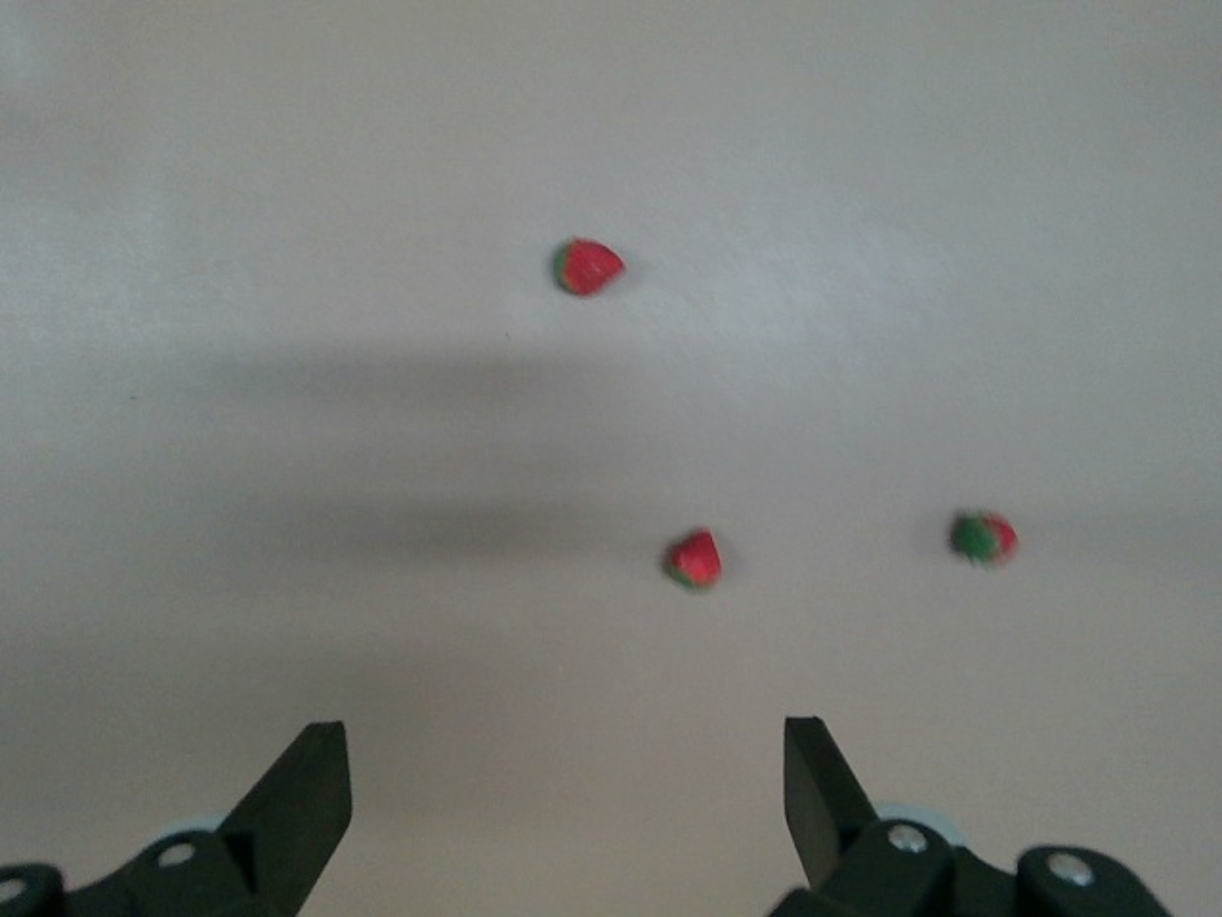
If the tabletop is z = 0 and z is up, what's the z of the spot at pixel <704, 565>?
About 1.7cm
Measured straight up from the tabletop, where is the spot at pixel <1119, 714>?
About 0.0cm
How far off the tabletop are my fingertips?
About 29.8cm
